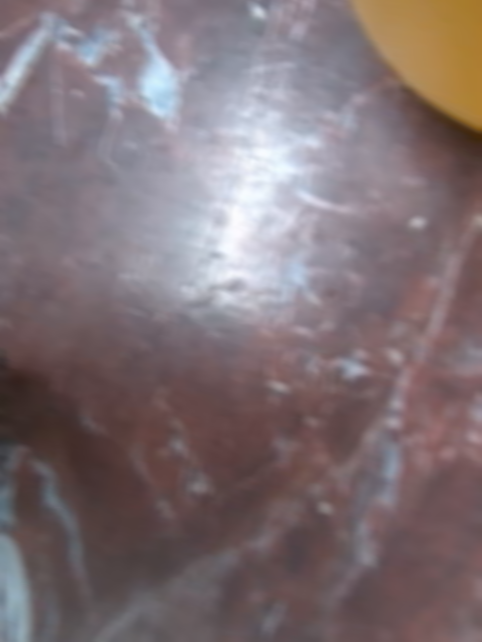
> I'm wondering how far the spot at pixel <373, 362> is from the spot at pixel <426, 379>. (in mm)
around 8 mm
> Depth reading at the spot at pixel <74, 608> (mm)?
around 86 mm
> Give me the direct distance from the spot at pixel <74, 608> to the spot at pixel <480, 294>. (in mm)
around 87 mm
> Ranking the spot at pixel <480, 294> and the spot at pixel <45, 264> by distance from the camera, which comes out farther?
the spot at pixel <45, 264>
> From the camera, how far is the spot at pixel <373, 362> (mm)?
around 78 mm
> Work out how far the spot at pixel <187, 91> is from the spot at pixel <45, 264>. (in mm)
around 43 mm
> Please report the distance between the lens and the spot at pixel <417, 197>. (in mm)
around 82 mm
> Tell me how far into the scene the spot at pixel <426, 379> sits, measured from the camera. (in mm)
around 75 mm
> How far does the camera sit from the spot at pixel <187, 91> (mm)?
around 103 mm
